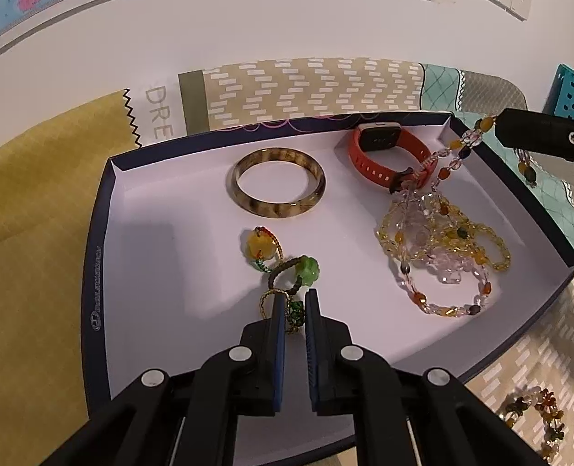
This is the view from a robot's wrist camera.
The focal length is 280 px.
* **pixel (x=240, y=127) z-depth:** 178 millimetres.
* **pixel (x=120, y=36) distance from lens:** 168 millimetres.
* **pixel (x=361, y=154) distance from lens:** 186 millimetres.
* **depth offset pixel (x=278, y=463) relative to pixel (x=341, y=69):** -185 millimetres.
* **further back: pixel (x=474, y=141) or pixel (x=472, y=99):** Pixel (x=472, y=99).
